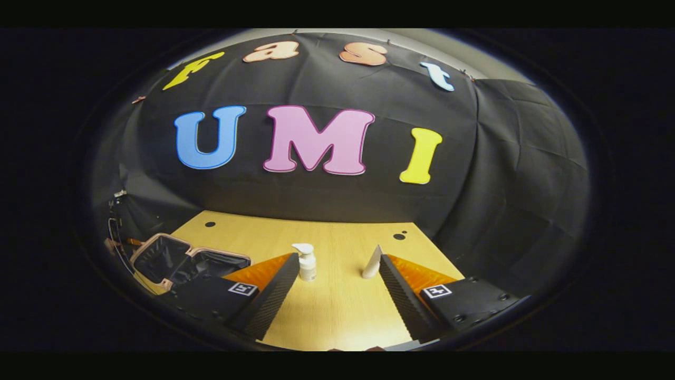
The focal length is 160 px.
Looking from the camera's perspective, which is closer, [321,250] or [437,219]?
[321,250]

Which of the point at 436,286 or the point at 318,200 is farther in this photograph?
the point at 318,200

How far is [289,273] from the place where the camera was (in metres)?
0.114

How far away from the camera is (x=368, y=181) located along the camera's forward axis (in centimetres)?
63.2

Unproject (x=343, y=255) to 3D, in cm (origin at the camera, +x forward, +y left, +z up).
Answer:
(55.1, -2.0, -21.5)

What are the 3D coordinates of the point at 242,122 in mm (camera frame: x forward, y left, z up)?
(420, 348, 330)

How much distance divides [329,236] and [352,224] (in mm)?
156

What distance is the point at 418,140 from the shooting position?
0.548 meters

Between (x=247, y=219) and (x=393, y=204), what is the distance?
0.694 meters

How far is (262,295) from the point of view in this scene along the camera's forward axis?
0.222 ft

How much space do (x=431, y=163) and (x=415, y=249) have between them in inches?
17.28

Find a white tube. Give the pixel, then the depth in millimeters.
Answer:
(371,263), 415 millimeters

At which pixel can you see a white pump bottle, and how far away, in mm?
(306, 262), 356 mm

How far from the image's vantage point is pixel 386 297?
1.208 ft

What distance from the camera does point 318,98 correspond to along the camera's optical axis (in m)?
0.427

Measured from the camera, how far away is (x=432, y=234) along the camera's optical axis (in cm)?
86.9

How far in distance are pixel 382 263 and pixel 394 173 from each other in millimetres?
561

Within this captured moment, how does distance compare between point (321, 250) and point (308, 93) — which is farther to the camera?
point (321, 250)

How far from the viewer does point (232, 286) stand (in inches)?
2.56
